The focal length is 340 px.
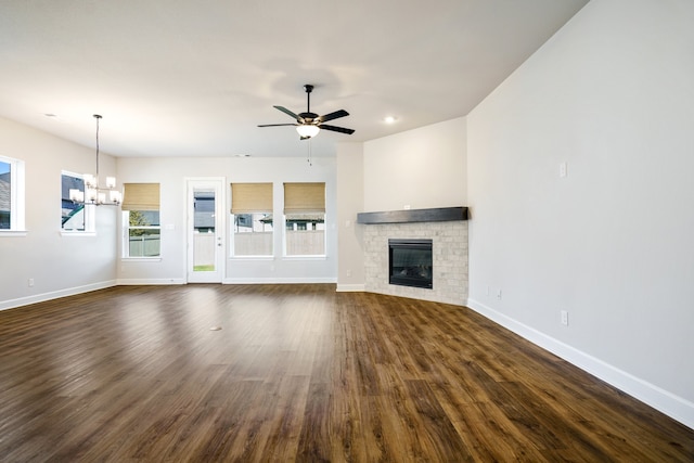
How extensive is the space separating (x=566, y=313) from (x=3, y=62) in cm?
603

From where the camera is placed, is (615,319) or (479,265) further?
(479,265)

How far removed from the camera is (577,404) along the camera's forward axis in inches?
85.8

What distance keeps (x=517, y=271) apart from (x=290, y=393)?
281cm

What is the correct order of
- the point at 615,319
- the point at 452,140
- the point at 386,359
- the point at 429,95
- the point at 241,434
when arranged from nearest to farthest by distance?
the point at 241,434 < the point at 615,319 < the point at 386,359 < the point at 429,95 < the point at 452,140

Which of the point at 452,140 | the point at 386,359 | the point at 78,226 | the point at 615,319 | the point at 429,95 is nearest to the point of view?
the point at 615,319

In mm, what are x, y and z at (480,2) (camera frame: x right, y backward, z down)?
(1057, -2676, -1805)

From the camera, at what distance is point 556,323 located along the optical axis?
3133mm

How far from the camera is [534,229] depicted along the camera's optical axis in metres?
3.48

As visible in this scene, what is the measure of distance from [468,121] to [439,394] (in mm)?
4220

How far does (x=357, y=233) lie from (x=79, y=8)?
194 inches

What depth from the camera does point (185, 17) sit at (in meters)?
2.81

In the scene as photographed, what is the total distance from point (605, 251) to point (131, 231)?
8860mm

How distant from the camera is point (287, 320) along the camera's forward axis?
443 cm

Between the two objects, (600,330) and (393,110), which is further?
(393,110)

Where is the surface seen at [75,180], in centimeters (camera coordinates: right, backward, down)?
(-538, -672, -101)

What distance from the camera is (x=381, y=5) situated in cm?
270

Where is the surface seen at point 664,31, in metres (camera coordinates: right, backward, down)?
(1.96, -2.10, -1.23)

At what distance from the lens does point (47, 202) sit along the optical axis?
5949mm

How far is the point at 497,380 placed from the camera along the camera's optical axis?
2559 millimetres

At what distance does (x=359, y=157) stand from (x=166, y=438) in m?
5.63

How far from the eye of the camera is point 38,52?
3.32m
